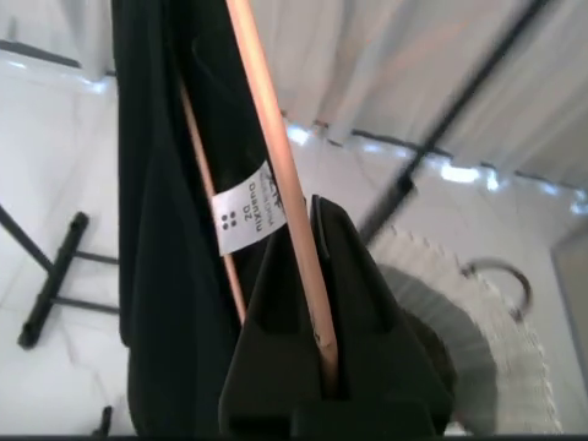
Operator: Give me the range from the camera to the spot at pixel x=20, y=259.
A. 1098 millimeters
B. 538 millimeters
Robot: A
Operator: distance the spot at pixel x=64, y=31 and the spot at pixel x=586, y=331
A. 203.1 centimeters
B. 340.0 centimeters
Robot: A
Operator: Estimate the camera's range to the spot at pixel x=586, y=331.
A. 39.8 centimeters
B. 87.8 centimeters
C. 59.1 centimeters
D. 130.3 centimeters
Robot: D
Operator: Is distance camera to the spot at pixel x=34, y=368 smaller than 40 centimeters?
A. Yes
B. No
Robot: B
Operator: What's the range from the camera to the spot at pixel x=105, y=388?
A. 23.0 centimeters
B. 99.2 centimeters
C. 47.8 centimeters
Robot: B
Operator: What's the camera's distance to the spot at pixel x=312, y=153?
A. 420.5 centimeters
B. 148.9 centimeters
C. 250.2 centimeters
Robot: B
